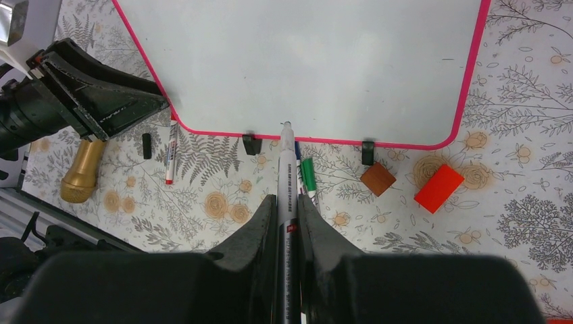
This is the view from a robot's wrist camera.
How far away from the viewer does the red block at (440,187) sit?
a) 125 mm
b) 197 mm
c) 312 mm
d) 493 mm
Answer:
c
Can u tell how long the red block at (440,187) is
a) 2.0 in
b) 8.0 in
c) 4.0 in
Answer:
a
